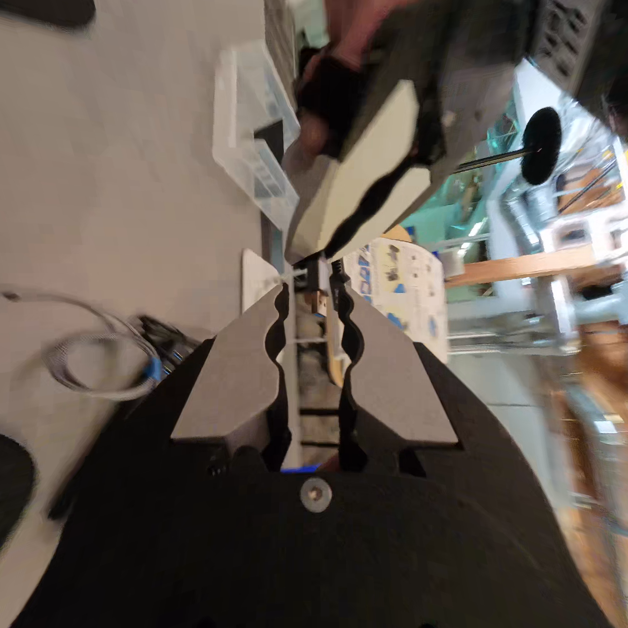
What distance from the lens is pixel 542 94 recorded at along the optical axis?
102.53 inches

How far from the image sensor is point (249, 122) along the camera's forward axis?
23.22 inches

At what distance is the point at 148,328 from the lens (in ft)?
0.939

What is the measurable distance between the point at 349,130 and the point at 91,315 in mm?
273

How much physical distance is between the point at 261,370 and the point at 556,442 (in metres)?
5.165

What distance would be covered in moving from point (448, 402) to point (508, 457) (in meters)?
0.017

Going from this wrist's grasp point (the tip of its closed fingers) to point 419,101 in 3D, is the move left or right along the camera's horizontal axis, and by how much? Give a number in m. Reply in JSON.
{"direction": "right", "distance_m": 0.046}

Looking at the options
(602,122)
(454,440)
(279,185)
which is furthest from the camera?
(279,185)

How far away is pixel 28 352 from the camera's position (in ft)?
0.662

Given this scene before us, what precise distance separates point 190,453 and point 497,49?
0.192m

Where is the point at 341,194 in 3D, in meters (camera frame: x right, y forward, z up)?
(0.013, 0.124, 0.056)

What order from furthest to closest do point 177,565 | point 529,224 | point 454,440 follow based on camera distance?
point 529,224, point 454,440, point 177,565

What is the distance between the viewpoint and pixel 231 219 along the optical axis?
0.488 meters

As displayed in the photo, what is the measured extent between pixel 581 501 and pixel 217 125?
4.332 metres

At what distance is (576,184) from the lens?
347.4 cm

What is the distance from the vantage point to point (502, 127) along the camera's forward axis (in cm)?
392.2

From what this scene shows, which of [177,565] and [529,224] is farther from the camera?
[529,224]

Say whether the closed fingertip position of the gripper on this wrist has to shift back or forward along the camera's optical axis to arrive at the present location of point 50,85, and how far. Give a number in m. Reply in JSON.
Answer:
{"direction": "forward", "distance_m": 0.083}

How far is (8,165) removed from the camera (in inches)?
7.97

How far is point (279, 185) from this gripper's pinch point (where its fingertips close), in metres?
0.441

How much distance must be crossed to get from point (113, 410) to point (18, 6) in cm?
34.6

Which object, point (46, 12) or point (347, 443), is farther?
point (347, 443)

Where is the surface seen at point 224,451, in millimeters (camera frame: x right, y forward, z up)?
(-21, 62, -33)

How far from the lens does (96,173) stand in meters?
0.264

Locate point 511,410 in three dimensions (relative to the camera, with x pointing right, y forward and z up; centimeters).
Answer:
(296.0, 394.5, -144.2)

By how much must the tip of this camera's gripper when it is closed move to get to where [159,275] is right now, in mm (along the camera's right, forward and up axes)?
(-190, 171, 33)

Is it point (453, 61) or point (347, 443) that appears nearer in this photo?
point (453, 61)
